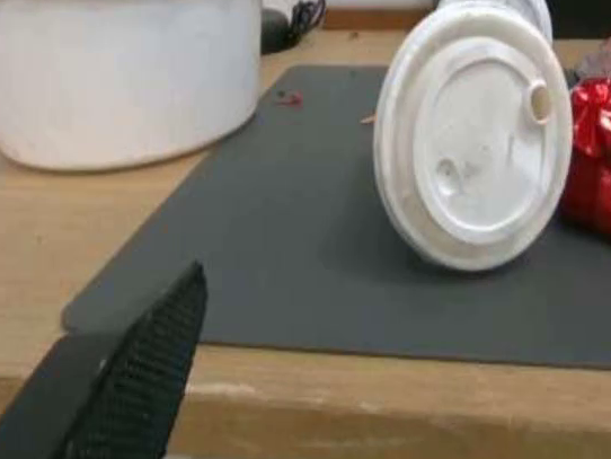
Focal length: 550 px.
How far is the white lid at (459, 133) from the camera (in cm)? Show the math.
Physical span ≈ 8.6 cm
Edges: (376, 122), (569, 149)
Span in the image = √((569 − 376)² + (149 − 122)²) = 195 px
Depth = focal length × physical span ÷ span in the image = 550 × 8.6 ÷ 195 = 24.3 cm
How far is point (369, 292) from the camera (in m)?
0.24
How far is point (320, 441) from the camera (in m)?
0.20
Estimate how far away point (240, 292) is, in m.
0.25
